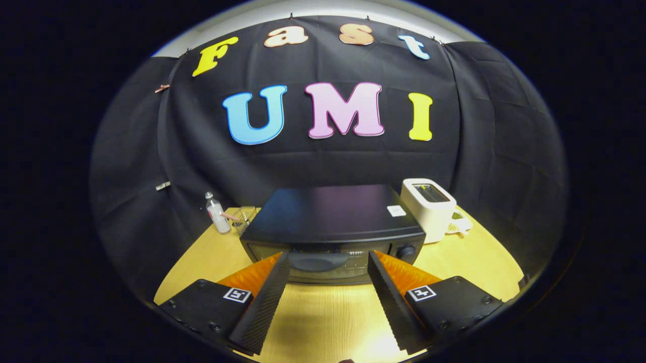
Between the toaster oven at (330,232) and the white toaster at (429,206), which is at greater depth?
the white toaster
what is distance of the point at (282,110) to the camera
65.5 centimeters
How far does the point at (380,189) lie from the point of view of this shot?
40.0 centimeters
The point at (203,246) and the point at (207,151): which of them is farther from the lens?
the point at (207,151)
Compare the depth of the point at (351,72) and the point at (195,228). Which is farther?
the point at (195,228)
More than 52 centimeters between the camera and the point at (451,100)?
yep
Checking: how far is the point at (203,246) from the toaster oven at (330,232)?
52.6 centimeters
